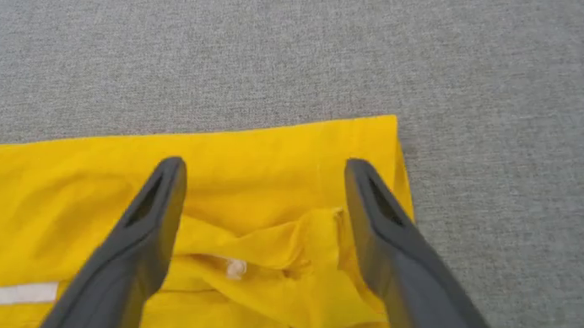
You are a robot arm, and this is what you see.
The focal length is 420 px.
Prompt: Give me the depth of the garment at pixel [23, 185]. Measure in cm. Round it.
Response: That's 17 cm.

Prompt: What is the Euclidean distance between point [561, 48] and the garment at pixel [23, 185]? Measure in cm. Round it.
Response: 25 cm or so.

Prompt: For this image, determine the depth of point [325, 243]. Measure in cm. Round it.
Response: 16 cm or so.

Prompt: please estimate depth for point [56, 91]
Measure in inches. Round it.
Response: Depth: 9 in.

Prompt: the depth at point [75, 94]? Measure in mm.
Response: I'd say 217 mm.

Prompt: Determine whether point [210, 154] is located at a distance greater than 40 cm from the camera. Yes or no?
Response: No.

